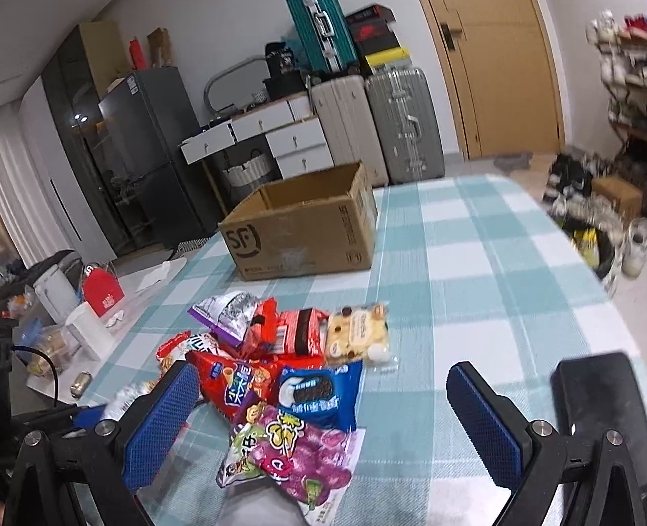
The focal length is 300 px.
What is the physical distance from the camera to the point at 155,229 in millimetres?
2549

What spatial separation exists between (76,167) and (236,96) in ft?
6.53

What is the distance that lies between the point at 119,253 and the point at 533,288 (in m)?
3.70

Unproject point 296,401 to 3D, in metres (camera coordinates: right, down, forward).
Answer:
(-0.024, 0.119, 0.240)

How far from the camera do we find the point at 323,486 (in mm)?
179

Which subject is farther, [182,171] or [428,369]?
[182,171]

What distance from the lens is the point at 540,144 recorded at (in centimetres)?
204.1

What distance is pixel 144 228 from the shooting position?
266.3 centimetres

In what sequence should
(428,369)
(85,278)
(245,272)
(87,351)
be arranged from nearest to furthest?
(428,369)
(245,272)
(87,351)
(85,278)

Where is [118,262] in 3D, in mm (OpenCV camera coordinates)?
(-2370, -39, 2891)

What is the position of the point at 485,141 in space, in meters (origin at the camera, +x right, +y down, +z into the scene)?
(1.373, -1.055, 2.155)

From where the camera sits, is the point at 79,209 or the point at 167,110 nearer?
the point at 167,110

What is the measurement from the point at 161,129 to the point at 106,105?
0.72 metres

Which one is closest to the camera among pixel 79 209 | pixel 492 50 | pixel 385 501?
pixel 385 501

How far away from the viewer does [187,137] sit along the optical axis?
7.338 feet

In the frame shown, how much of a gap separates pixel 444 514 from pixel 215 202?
2.64 metres

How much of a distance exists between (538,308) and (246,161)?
220.3cm

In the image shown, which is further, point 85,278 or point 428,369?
point 85,278

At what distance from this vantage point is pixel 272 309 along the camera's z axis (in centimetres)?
33.5

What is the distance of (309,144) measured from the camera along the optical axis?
194.0 centimetres

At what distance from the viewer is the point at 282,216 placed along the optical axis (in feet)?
1.34

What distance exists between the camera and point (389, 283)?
387 mm

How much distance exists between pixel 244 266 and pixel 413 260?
26.7 centimetres
